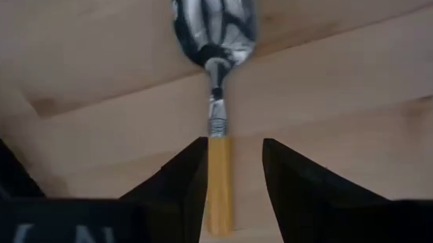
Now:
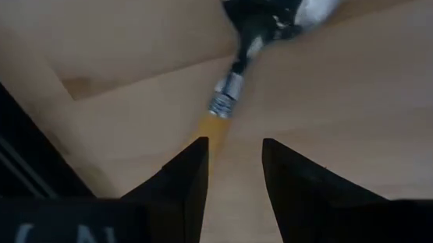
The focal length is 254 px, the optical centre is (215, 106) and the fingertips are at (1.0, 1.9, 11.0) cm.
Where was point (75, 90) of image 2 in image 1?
[41, 110]
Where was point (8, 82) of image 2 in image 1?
out of view
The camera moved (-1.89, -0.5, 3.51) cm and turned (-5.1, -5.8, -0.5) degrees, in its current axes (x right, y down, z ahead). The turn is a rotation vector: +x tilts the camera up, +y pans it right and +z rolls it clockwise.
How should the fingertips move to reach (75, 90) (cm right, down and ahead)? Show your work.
Same point in image 1: (41, 110)
Lens distortion: small
Without the rotation = (41, 110) rotated by (5.1, 5.8, 0.5) degrees = (76, 86)
Parallax in y = 86 − 90 = -4 px, too small to triangulate
Depth ≈ 14.5 cm
Right of the camera = (x − centre x) × depth ÷ focal length = (75 − 215) × 14.5 ÷ 254 = -8.0 cm
Down from the camera = (y − centre y) × depth ÷ focal length = (90 − 106) × 14.5 ÷ 254 = -0.9 cm
From the fingertips = (right, down, depth) − fingertips = (-8.0, -0.9, 14.5) − (1.0, 1.9, 11.0) = (-9.0, -2.8, 3.5) cm
Would the fingertips close on that exact spot? no
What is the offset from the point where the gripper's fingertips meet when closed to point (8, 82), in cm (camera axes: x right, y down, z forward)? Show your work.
Same point in image 1: out of view, so can't triangulate
Depth ≈ 15.0 cm
Right of the camera ≈ -12.4 cm
Down from the camera ≈ -1.4 cm
From the fingertips = (right, down, depth) − fingertips = (-12.4, -1.4, 15.0) − (1.0, 1.9, 11.0) = (-13.4, -3.3, 4.0) cm
Would the fingertips close on that exact spot? no
